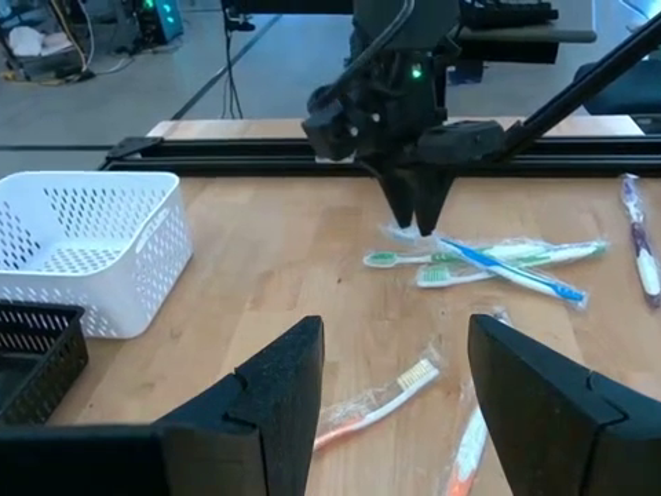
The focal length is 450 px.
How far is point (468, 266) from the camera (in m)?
0.424
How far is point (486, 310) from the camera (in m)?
0.382
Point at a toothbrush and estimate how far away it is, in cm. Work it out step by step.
Location: (523, 277)
Edge pixels: (443, 246), (585, 301)
Size in pixels = √((585 - 443)² + (301 - 246)²) = 152 px
Actual size ≈ 13.4 cm
Distance = focal length · actual size / size in pixels = 450 · 13.4 / 152 = 39.7 cm
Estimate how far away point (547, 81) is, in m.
2.841
